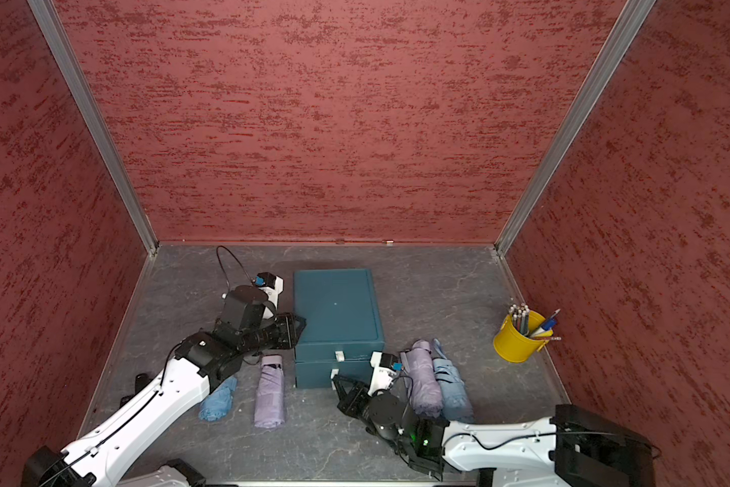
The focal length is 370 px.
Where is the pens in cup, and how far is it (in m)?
(521, 313), 0.855 m
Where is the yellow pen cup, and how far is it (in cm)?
(513, 345), 92.1 cm
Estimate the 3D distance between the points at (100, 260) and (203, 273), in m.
0.287
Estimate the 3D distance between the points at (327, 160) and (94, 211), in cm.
63.0
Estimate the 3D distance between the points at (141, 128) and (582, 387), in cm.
129.5
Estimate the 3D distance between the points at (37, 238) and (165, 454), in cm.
53.5
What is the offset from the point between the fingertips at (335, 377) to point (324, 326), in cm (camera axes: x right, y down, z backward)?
-2.5, -11.6, 3.6
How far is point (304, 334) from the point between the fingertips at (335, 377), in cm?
13.1
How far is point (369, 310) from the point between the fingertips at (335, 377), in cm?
16.5
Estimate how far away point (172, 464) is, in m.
0.667
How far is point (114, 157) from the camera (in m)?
0.995
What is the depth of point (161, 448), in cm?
82.1
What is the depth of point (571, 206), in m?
0.954
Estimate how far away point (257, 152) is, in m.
1.008
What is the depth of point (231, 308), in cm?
58.1
